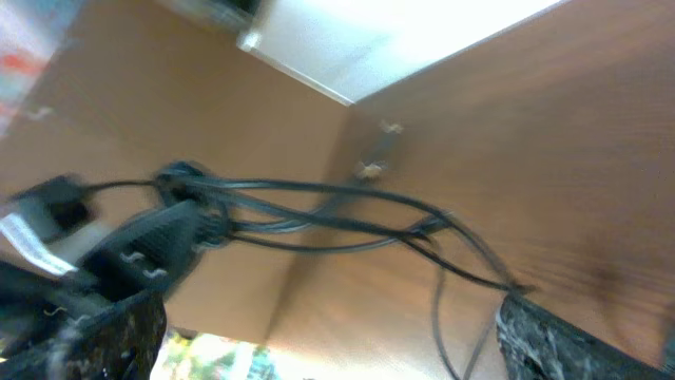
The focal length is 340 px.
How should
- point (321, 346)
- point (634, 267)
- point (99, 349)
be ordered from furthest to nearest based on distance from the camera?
1. point (321, 346)
2. point (634, 267)
3. point (99, 349)

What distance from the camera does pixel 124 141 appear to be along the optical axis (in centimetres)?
88.5

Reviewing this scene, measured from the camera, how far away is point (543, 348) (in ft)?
0.251

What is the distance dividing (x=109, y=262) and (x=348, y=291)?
53.2cm

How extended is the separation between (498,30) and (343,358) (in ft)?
2.197

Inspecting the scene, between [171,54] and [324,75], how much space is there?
0.431m

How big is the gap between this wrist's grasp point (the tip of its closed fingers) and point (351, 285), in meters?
0.650

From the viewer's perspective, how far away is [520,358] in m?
0.086

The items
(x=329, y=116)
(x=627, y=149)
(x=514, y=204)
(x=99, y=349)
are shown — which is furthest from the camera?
(x=329, y=116)

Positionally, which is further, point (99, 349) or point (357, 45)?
point (357, 45)

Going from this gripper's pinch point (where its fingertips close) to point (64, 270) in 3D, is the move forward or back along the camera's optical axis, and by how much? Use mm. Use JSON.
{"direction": "forward", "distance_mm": 154}

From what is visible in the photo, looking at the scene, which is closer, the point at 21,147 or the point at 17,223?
the point at 17,223

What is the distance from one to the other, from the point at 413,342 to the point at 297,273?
0.549m

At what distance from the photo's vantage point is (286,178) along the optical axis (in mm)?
1069

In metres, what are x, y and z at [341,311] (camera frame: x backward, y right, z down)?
(-0.716, 0.013, 0.258)

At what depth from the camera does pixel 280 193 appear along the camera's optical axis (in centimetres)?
105.8

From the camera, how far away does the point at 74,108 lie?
841 mm

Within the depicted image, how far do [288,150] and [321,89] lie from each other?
0.232 meters

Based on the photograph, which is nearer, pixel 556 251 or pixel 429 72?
pixel 556 251

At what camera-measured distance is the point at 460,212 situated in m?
0.528

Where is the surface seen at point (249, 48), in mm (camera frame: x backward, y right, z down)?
(-1025, -257, -422)

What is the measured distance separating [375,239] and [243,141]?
529mm

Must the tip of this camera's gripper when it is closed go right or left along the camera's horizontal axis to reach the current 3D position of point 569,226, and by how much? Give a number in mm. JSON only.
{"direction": "right", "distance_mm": 258}

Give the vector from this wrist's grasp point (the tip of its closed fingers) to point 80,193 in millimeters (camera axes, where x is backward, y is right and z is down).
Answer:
(-182, -207, -31)

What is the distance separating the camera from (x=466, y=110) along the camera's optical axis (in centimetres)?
61.1

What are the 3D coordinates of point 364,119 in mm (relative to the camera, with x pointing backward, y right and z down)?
(-1007, 86, -201)

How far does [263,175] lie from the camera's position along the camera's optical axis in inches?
40.85
